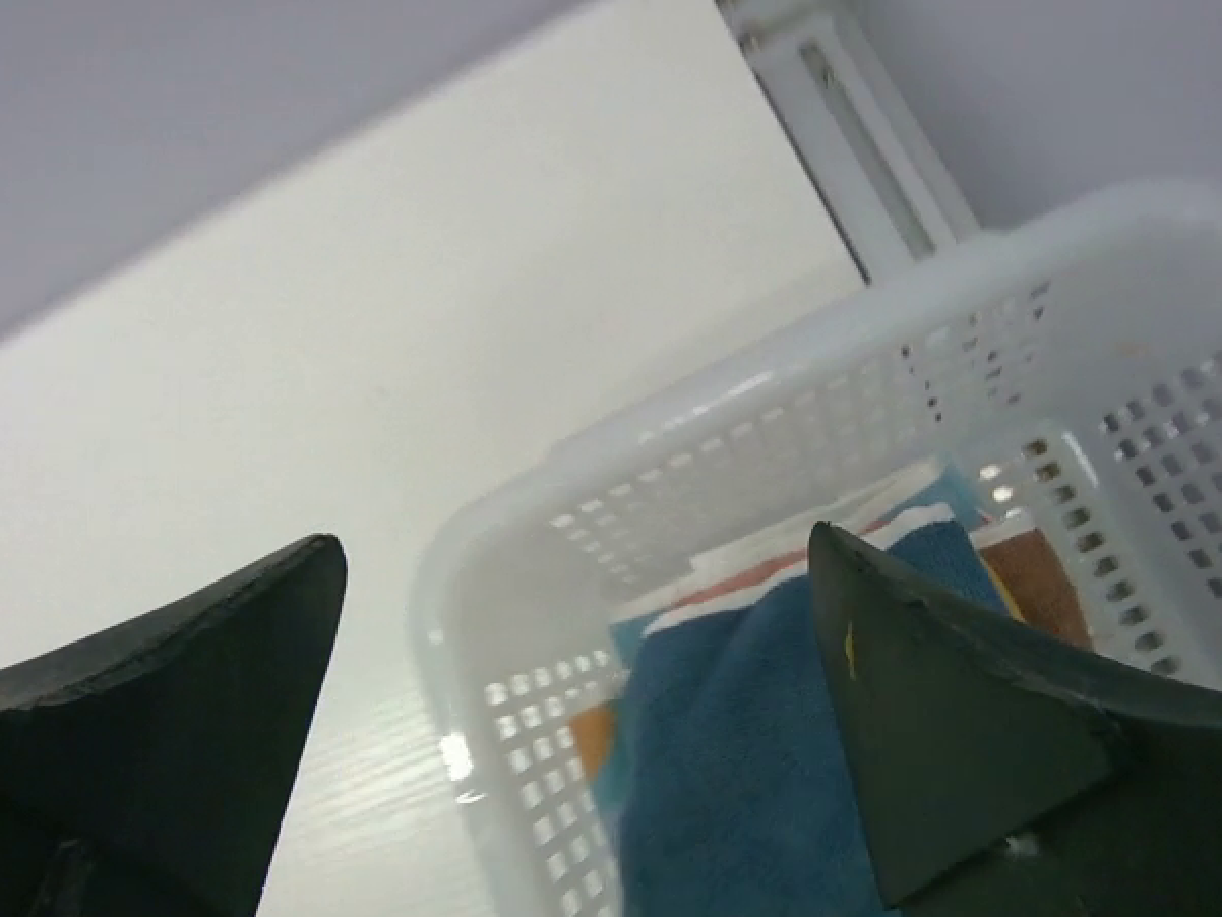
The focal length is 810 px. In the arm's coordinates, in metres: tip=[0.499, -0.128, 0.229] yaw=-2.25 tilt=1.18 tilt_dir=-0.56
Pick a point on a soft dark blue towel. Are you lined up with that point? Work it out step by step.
Soft dark blue towel: pixel (741, 765)
Where the gripper would land if it went straight down: (695, 604)
Offset right in the image: about 0.015 m
Offset up in the image: about -0.047 m
Image right, in the arm's axes = (cos(yaw), sin(yaw)) = (cos(-2.25), sin(-2.25)) = (-0.628, -0.778)
Image up, in the arm's axes = (-sin(yaw), cos(yaw)) = (0.778, -0.628)
Move = offset right * image right + offset up * image up = 0.015 * (-0.628, -0.778) + (-0.047) * (0.778, -0.628) = (-0.046, 0.018) m
New position = tip + move = (0.499, -0.128) + (-0.046, 0.018) = (0.453, -0.110) m
Length of the move = sqrt((-0.046)^2 + 0.018^2) = 0.049 m
Lined up (within 0.02 m)? 0.049 >= 0.02, so no
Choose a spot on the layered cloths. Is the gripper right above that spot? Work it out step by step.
Layered cloths: pixel (594, 735)
Where the gripper would land if it went straight down: (695, 604)
Offset right in the image: about -0.033 m
Offset up in the image: about -0.041 m
Image right, in the arm's axes = (cos(yaw), sin(yaw)) = (cos(-2.25), sin(-2.25)) = (-0.628, -0.778)
Image up, in the arm's axes = (-sin(yaw), cos(yaw)) = (0.778, -0.628)
Move = offset right * image right + offset up * image up = -0.033 * (-0.628, -0.778) + (-0.041) * (0.778, -0.628) = (-0.011, 0.051) m
New position = tip + move = (0.499, -0.128) + (-0.011, 0.051) = (0.488, -0.077) m
Length of the move = sqrt((-0.011)^2 + 0.051^2) = 0.052 m
Lined up (within 0.02 m)? 0.052 >= 0.02, so no
